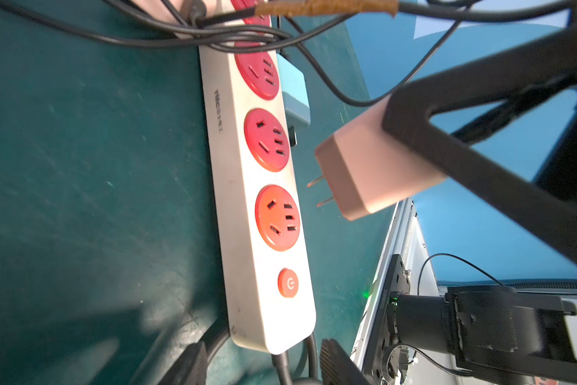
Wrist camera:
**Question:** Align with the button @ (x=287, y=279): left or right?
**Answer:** Right

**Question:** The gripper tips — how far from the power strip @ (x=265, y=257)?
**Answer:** 3.7 centimeters

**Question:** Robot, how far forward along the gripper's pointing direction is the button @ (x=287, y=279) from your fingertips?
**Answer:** 3.3 centimeters

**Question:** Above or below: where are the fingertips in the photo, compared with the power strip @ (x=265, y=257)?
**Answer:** Below

